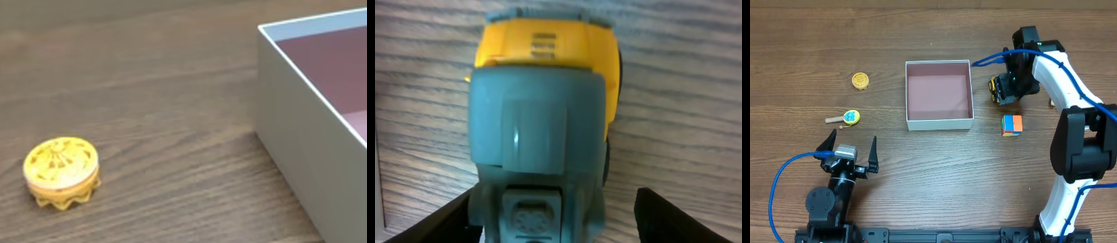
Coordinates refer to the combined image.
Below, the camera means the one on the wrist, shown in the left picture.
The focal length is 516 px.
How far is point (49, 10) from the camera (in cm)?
59.5
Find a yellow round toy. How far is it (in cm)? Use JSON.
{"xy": [62, 171], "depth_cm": 34.2}
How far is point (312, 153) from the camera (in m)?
0.297
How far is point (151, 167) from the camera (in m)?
0.373
